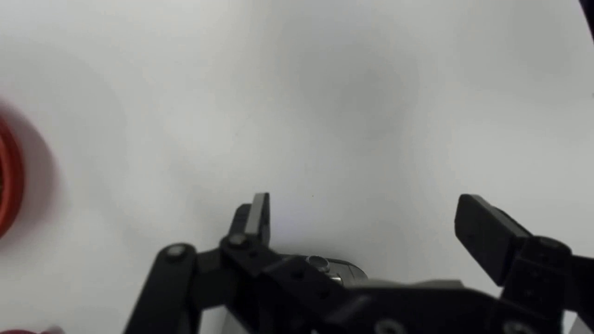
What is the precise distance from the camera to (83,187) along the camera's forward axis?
340mm

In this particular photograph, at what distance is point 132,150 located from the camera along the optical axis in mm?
339

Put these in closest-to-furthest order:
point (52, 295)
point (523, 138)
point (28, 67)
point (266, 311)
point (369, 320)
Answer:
1. point (369, 320)
2. point (266, 311)
3. point (28, 67)
4. point (52, 295)
5. point (523, 138)

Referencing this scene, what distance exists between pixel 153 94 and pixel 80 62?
70 millimetres

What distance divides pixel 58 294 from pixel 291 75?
33.3cm

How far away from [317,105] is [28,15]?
0.277 metres

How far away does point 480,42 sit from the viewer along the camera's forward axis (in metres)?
0.359

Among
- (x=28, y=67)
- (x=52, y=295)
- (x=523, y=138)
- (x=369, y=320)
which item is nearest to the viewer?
(x=369, y=320)

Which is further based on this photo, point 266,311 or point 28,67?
point 28,67

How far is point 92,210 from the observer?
0.345 m

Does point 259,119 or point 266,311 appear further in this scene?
point 259,119

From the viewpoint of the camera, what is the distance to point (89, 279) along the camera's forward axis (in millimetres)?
358

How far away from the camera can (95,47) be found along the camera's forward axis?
31.9 cm

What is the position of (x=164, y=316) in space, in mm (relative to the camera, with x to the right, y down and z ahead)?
(-32, 36, 83)

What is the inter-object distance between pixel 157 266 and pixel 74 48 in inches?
12.03

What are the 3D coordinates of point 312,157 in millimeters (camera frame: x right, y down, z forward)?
(16, -11, 362)

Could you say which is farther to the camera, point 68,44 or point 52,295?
point 52,295

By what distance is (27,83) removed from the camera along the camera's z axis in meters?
0.318

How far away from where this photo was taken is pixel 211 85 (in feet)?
1.101

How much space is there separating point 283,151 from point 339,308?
0.283 metres

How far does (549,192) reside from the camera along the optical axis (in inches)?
15.95

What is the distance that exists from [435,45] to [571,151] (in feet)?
0.690

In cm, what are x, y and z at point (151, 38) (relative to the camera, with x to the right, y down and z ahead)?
(-13.8, -12.3, 32.2)
